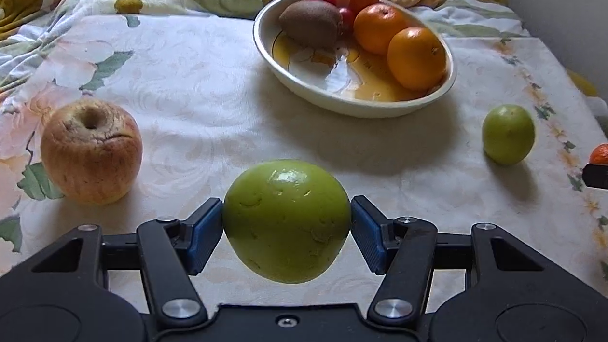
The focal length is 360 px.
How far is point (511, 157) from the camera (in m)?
0.264
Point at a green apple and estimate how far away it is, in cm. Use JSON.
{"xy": [286, 212], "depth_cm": 12.0}
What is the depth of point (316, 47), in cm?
35.2
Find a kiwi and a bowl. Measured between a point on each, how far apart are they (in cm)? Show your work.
Kiwi: pixel (310, 22), depth ≈ 33.6 cm
Bowl: pixel (348, 81), depth ≈ 32.7 cm
Offset across the image ≈ 6.7 cm
Depth offset = 33.6 - 32.7 = 0.9 cm
Distance = sqrt(offset across the image^2 + depth offset^2) = sqrt(6.7^2 + 0.9^2) = 6.8 cm
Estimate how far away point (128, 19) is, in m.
0.387
